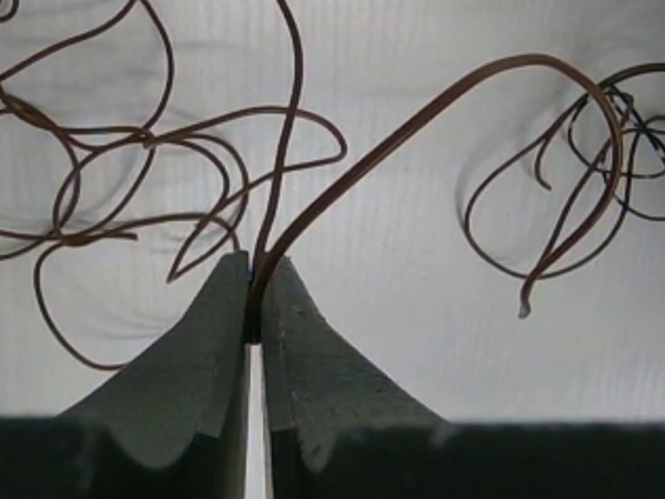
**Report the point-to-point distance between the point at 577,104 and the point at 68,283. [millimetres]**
193 millimeters

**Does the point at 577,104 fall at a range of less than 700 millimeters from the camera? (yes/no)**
yes

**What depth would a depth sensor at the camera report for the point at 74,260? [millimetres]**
274 millimeters

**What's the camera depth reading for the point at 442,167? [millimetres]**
300 millimeters

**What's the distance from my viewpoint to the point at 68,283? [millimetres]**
278 millimeters

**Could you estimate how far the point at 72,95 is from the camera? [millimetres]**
250 millimeters

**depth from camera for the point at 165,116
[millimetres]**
262 millimeters

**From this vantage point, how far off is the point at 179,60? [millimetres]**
255 millimeters

